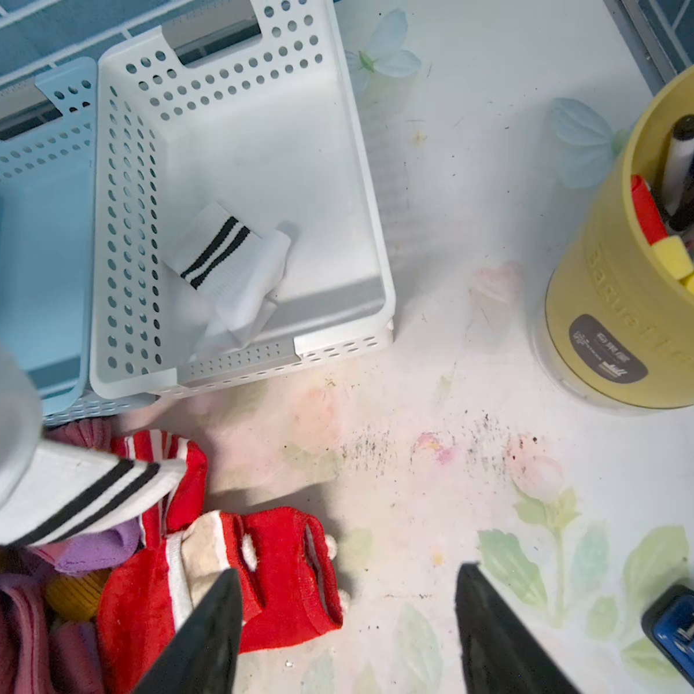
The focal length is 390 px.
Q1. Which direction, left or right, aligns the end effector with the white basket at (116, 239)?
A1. Left

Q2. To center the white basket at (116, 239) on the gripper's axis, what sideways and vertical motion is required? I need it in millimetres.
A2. 182 millimetres left, 28 millimetres up

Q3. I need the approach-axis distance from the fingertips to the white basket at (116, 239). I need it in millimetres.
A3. Roughly 258 millimetres

